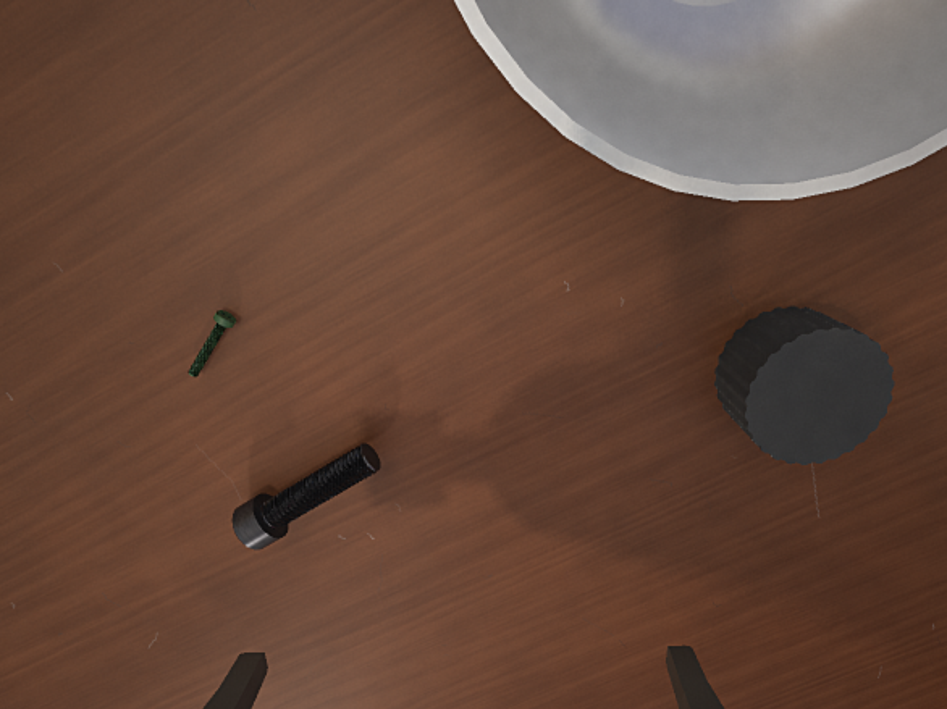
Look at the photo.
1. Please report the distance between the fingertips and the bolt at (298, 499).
3.4 in
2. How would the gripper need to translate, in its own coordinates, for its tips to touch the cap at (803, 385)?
Right: 3.5 in, then up: 1.3 in, then forward: 2.4 in
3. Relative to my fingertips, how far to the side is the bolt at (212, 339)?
Left: 3.0 in
